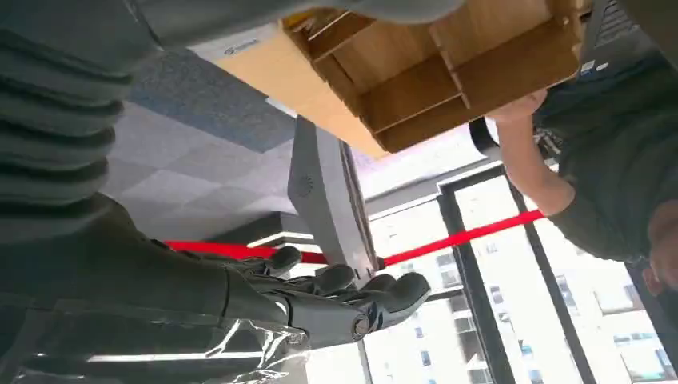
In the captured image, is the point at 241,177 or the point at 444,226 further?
the point at 444,226

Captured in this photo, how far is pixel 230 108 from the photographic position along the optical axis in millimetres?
1725

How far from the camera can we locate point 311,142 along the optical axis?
1.500m

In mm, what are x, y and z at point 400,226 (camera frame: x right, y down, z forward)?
(664, 350, 3750)

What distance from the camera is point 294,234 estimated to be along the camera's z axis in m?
3.384

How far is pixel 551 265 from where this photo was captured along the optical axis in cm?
310.3

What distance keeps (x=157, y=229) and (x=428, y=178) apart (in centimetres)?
258.0

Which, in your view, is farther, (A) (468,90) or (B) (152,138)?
(B) (152,138)

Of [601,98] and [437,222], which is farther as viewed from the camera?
[437,222]

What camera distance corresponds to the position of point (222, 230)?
138.64 inches

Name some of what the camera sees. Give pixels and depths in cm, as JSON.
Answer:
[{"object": "box", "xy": [447, 76], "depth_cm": 33.0}]

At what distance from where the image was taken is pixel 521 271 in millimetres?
3180

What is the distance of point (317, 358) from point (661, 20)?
125.84 inches

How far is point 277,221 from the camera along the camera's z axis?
3357 millimetres

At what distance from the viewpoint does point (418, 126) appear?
36.0cm

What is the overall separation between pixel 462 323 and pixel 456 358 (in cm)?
33.2

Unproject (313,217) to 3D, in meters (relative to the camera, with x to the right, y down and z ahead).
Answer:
(-0.109, 0.094, 1.429)

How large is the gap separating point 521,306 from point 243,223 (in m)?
2.732
